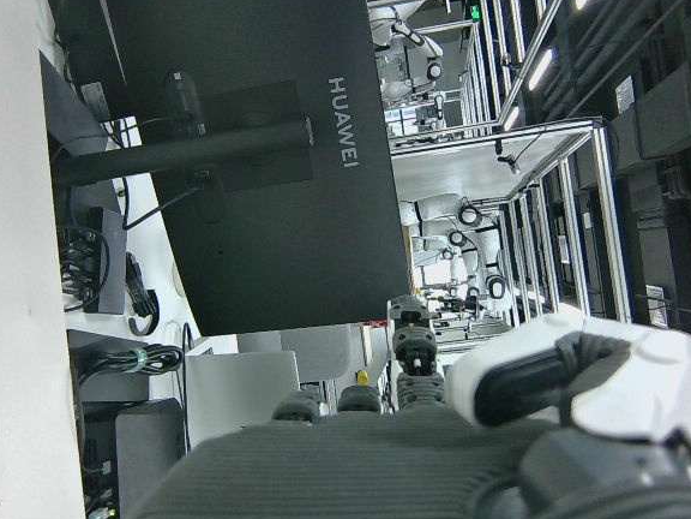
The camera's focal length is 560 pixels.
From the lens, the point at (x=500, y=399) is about 0.10m away.
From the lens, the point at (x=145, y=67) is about 0.73m away.
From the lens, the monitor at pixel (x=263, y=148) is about 0.66m away.
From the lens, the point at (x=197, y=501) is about 0.09m away.
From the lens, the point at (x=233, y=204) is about 0.77m away.
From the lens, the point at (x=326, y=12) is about 0.66m away.
